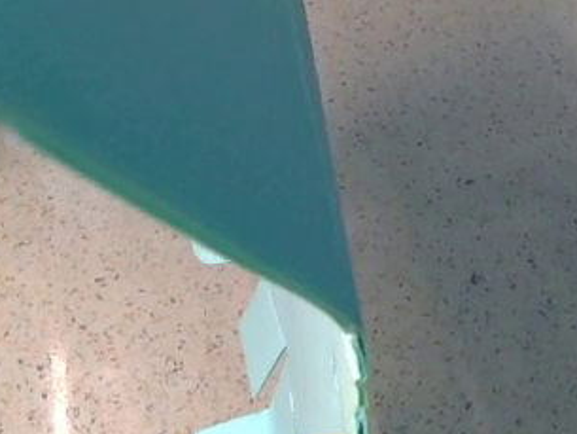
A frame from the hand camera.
Where along the depth axis is the point at column 199, row 14, counting from the camera?
A) 4.1 cm
B) 7.1 cm
C) 12.1 cm
B
I want to know how far the point at column 496, row 103 is from the camera.
A) 47.0 cm
B) 21.8 cm
A
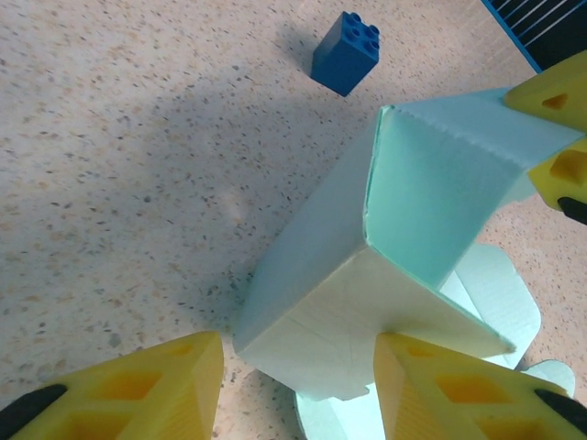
Where along the depth axis is the point at column 393, row 19, counting from the camera?
A) 21.4 cm
B) 36.1 cm
B
I want to know how far the point at column 466, row 347 is from the camera.
A) 2.6 cm
B) 8.9 cm
C) 4.8 cm
B
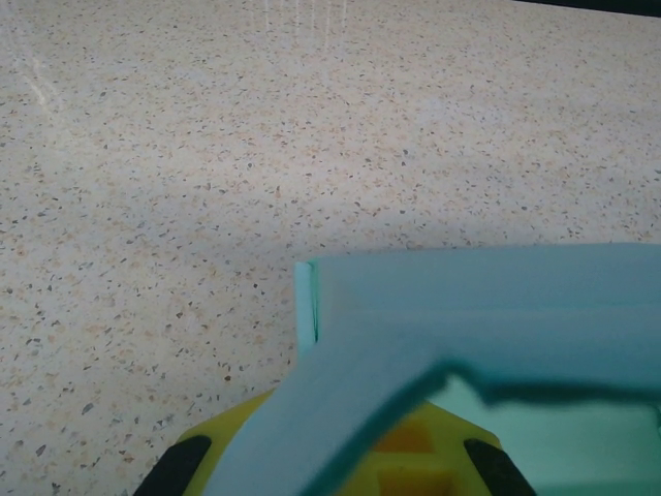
Where along the depth axis is the point at column 101, row 391, counting from the camera?
A) 34.5 cm
B) 16.0 cm
B
I want to know how far the point at column 326, row 270 is from the camera.
A) 12.1 cm
B) 20.6 cm
C) 4.2 cm
D) 7.2 cm
B
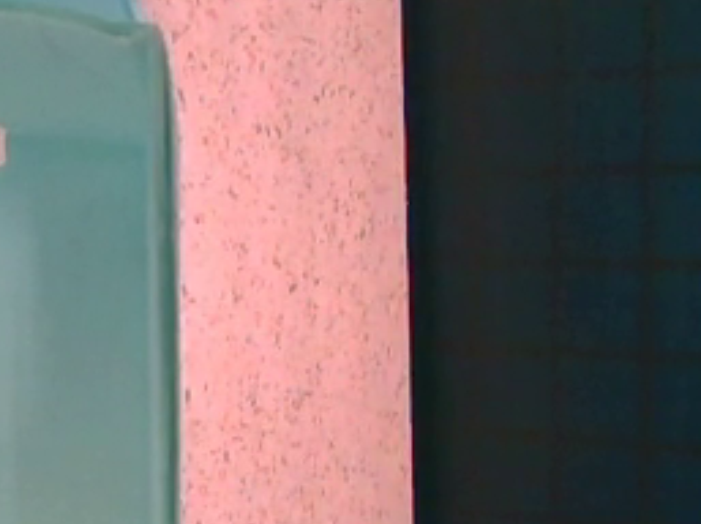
Where along the depth axis is the point at column 366, row 75, counting from the camera?
A) 21.5 cm
B) 41.4 cm
B
I want to know how far the point at column 636, row 75 is from the camera.
A) 23.2 cm
B) 12.0 cm
C) 86.1 cm
D) 44.7 cm
D
